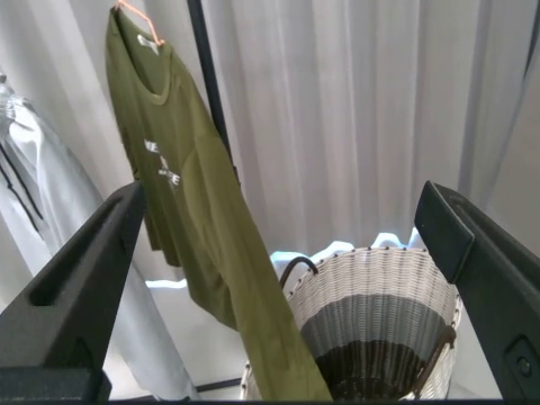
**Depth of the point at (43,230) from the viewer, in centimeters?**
62 cm

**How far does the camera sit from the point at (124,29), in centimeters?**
54 cm

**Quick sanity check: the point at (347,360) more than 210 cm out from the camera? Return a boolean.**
false

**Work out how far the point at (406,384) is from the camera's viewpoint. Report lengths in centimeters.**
95 cm

